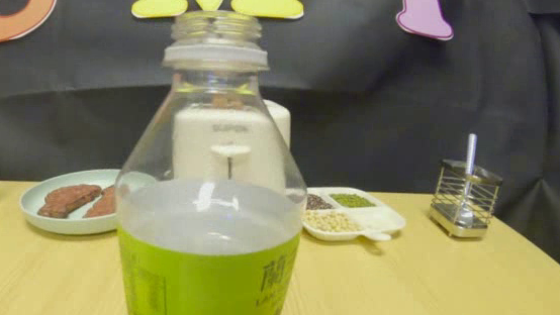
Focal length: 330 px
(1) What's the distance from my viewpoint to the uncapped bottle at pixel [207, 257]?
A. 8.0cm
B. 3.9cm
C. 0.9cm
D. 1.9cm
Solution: A
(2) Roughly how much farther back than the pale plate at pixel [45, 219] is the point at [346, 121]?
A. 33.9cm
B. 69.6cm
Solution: A
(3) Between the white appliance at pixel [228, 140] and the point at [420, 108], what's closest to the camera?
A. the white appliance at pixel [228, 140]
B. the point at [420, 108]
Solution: A
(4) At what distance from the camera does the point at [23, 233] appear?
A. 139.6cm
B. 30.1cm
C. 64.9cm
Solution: B
